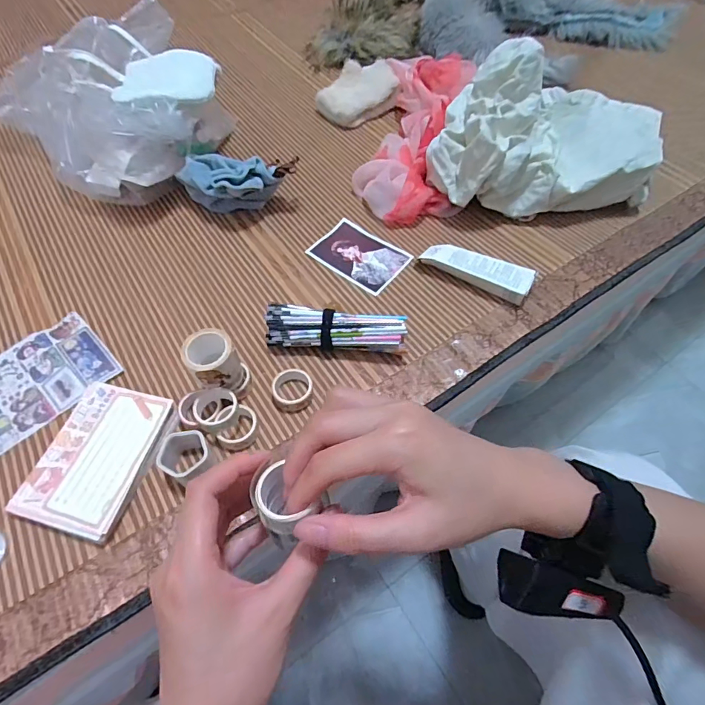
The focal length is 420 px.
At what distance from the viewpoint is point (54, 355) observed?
1.370 ft

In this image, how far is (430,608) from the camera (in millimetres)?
701

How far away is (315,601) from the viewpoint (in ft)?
2.324

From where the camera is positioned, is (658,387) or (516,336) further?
(658,387)

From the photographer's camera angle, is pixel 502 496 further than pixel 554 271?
No

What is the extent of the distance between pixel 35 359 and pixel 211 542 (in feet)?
1.068

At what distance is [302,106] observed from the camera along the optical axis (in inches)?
26.93

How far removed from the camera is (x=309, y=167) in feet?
2.006

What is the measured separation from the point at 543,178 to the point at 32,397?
1.930 ft

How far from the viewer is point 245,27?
2.706ft

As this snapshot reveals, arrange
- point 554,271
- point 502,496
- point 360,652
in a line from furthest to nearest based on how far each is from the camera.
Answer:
point 360,652 → point 554,271 → point 502,496

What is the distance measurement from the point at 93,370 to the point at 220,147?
387 millimetres

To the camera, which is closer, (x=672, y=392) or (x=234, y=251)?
(x=234, y=251)

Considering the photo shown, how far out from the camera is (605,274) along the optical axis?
476mm

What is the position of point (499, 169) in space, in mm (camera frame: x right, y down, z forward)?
(164, -205, 474)

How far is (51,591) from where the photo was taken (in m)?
0.309

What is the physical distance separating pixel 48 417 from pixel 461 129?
0.537 meters

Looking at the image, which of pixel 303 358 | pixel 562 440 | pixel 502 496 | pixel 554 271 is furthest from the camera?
pixel 562 440

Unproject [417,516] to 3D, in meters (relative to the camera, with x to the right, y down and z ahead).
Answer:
(0.032, 0.081, 0.210)

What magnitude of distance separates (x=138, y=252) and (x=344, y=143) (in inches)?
13.48

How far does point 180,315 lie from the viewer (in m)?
0.458

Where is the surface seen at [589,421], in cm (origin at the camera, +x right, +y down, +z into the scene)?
(51.5, 15.1, 91.9)

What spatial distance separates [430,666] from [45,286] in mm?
756
